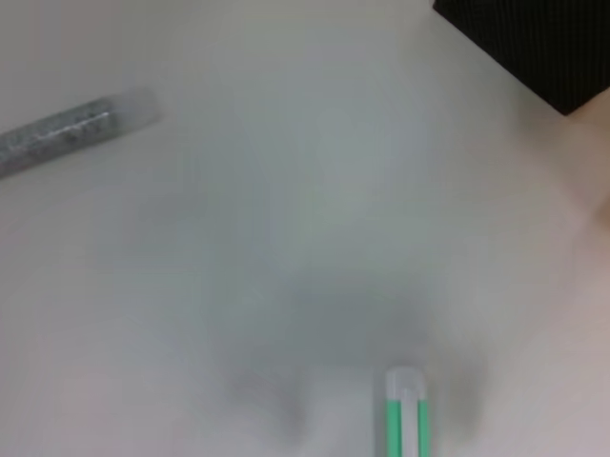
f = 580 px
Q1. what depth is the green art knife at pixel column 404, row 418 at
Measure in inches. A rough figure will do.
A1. 8 inches

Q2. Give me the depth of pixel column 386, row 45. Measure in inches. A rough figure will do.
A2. 9 inches

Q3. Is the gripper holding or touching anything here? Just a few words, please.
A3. Nothing that can be seen

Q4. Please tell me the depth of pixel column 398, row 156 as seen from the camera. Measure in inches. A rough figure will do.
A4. 9 inches

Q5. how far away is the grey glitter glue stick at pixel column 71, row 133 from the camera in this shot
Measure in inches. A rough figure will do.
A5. 9 inches

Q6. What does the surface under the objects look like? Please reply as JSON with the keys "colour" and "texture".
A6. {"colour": "pale grey-white", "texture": "smooth"}

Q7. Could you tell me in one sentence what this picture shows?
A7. It's a blurry view of a pale, smooth surface with a grey, speckled stick-like object at the left, a green and white object with a translucent end at the bottom, and a black ridged piece in the top right corner.

